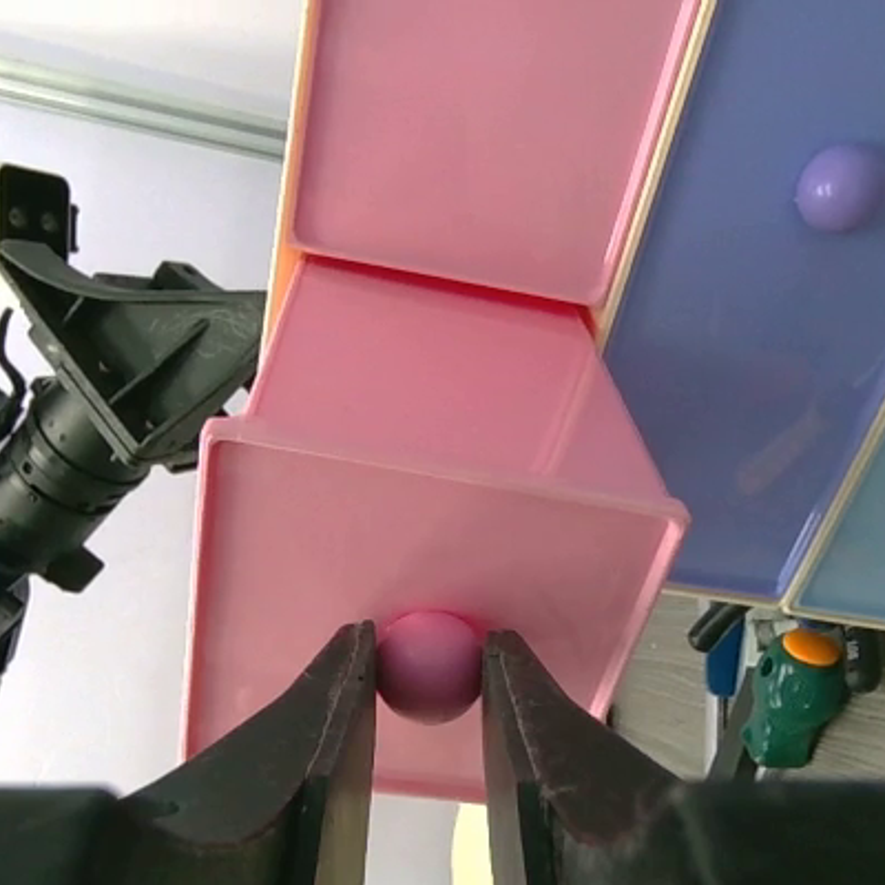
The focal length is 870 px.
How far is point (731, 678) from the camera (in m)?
0.43
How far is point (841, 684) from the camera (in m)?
0.34
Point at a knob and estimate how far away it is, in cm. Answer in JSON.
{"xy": [428, 656], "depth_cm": 13.8}
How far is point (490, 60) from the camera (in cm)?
18.1
